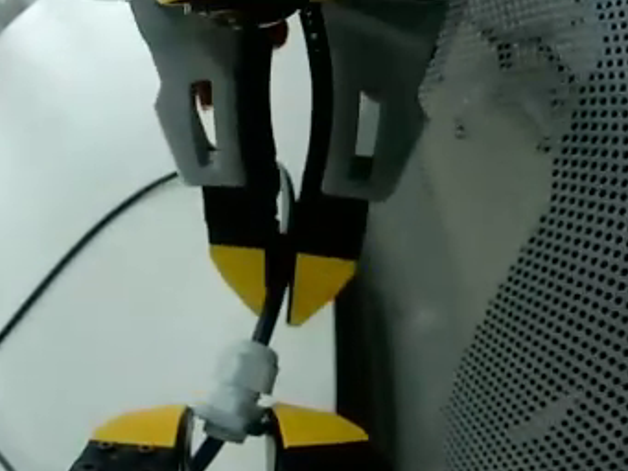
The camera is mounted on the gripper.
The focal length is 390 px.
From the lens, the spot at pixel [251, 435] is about 10.5 centimeters away.
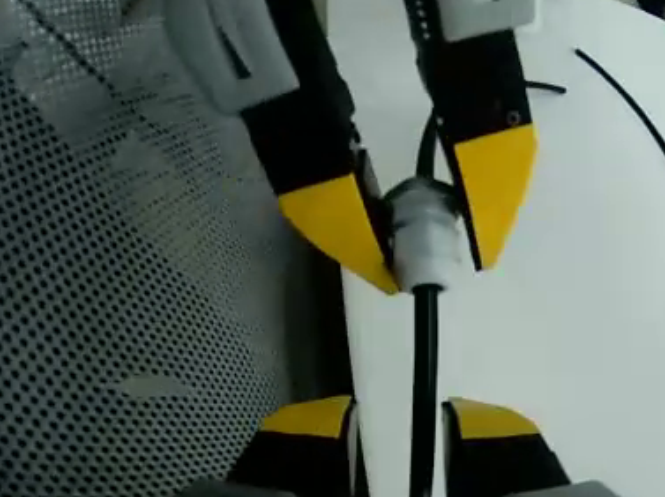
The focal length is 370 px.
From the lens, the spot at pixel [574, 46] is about 30.2 centimeters away.
